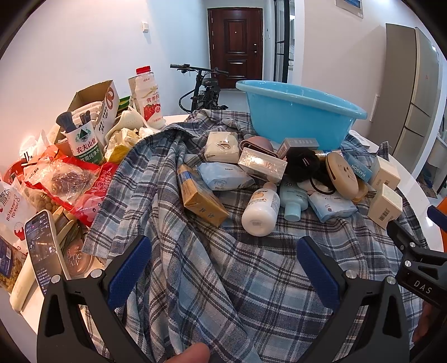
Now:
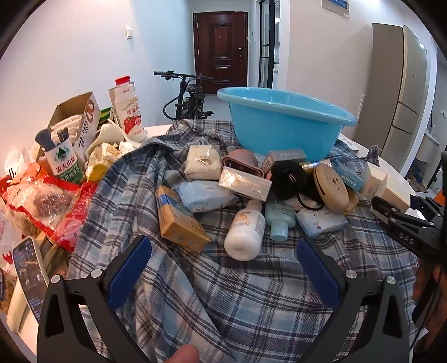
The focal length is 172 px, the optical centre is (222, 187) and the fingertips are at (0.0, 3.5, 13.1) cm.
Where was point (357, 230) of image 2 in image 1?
[366, 219]
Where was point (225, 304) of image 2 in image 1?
[240, 276]
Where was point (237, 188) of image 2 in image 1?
[255, 167]
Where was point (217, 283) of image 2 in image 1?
[233, 256]
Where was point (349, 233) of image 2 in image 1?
[358, 221]
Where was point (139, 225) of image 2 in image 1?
[160, 199]
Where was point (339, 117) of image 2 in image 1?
[350, 109]
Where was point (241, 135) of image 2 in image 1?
[258, 125]
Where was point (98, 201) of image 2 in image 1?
[119, 178]
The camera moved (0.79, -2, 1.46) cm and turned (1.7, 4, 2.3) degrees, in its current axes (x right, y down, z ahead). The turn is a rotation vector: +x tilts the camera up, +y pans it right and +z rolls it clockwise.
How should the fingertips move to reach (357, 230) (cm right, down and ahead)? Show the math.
Same point in image 1: (366, 219)
Lens distortion: too large to triangulate
Depth ≈ 20.6 cm
Right of the camera ≈ 21.7 cm
Down from the camera ≈ 7.0 cm
Offset = (right, down, depth) - fingertips = (21.7, 7.0, 20.6) - (0.0, 3.5, 13.1) = (21.7, 3.5, 7.5) cm
Between the fingers? no
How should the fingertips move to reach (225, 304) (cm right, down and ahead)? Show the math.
Same point in image 1: (240, 276)
Lens distortion: too large to triangulate
Depth ≈ 13.9 cm
Right of the camera ≈ 0.3 cm
Down from the camera ≈ 11.4 cm
Offset = (right, down, depth) - fingertips = (0.3, 11.4, 13.9) - (0.0, 3.5, 13.1) = (0.3, 7.9, 0.8) cm
Between the fingers? no
